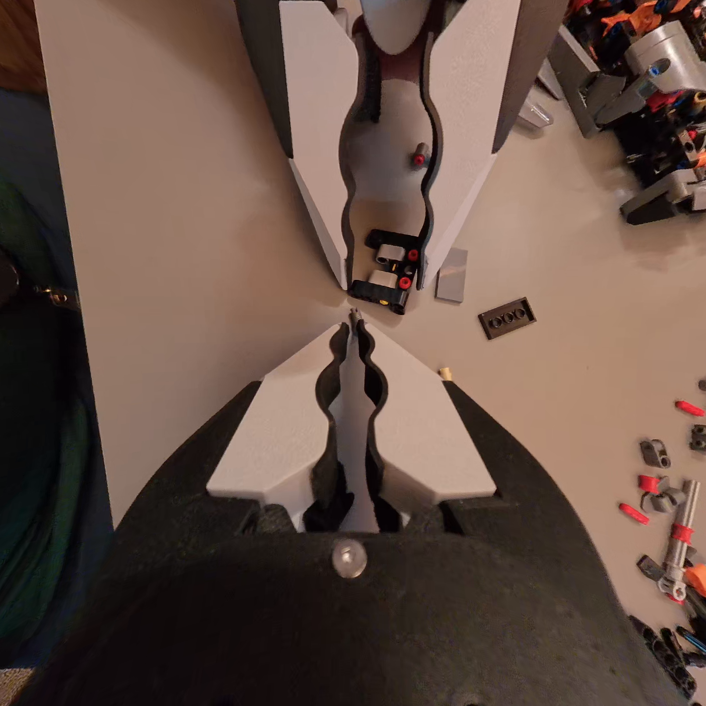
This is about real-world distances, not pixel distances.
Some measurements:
What distance is there between pixel (50, 545) and pixel (411, 545)?
roughly 24.2 centimetres
How far does the camera sit from pixel (153, 63)?
About 16.7 centimetres.
I want to know how far pixel (50, 545) is from the camera.
Close to 17.6 centimetres.
Check: pixel (246, 146) nearer than 8 centimetres to camera?
no
Find the depth of pixel (467, 686).
Somewhere near 3.8 centimetres.
Seen from the camera, which is farther off, pixel (489, 175) or pixel (161, 668)?
The farther one is pixel (489, 175).
